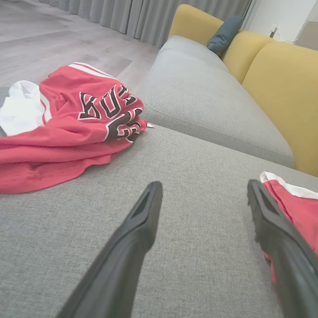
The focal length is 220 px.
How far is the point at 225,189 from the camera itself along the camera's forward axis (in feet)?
0.999

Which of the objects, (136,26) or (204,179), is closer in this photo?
(204,179)

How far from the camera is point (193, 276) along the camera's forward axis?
0.193 metres

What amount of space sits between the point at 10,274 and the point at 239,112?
708mm

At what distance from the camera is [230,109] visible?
2.318 ft

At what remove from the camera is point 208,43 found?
7.460 ft

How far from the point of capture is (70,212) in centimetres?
22.2

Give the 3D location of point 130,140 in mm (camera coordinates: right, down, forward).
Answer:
(-38, -25, 325)

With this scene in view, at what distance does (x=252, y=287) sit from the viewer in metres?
0.193

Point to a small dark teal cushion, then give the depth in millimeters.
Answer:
(224, 32), 2159 millimeters

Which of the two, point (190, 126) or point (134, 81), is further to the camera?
point (134, 81)

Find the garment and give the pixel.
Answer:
[53,132]

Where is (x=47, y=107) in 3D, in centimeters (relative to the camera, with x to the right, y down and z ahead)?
(-14.5, -6.8, 32.2)

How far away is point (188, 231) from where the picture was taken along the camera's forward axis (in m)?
0.231

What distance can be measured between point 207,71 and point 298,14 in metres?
1.211

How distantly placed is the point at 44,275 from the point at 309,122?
83.9 cm

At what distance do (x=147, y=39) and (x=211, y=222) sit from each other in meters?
3.786

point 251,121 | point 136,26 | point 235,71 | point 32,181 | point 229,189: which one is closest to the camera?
point 32,181

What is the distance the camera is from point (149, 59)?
103.33 inches
